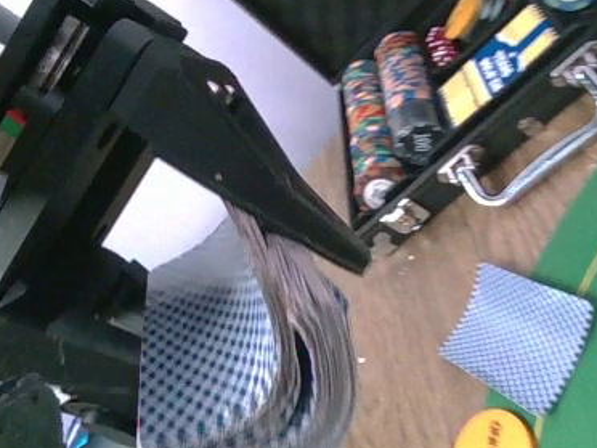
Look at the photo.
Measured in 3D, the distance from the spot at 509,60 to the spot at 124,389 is 340 millimetres.
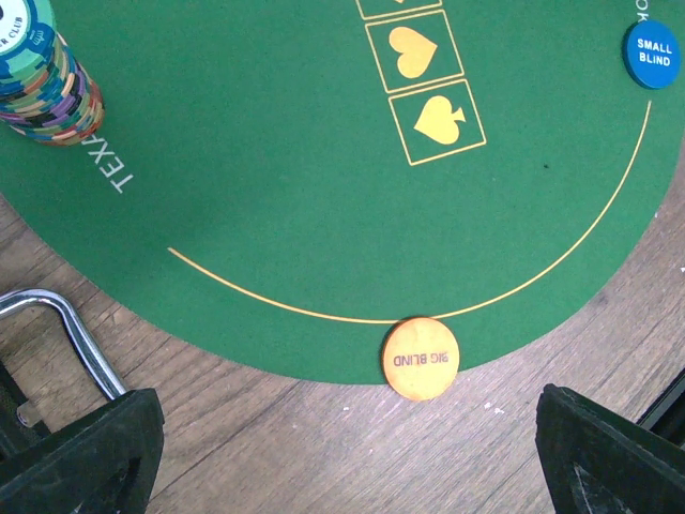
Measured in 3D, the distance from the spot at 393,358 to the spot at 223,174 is 141 millimetres.
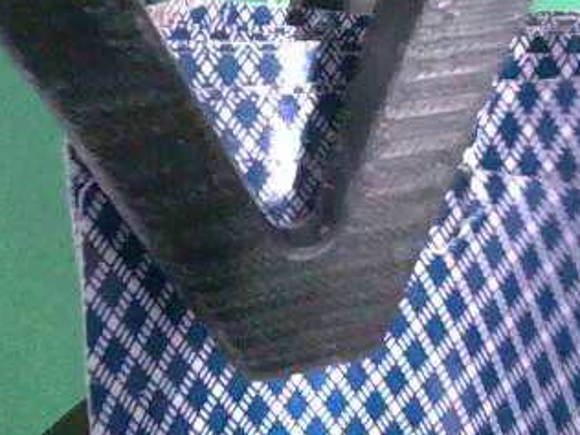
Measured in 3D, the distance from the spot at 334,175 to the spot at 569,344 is 26 millimetres.
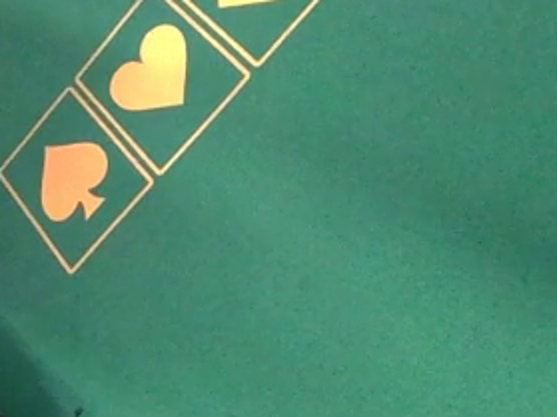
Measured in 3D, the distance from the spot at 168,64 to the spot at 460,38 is 92 millimetres.
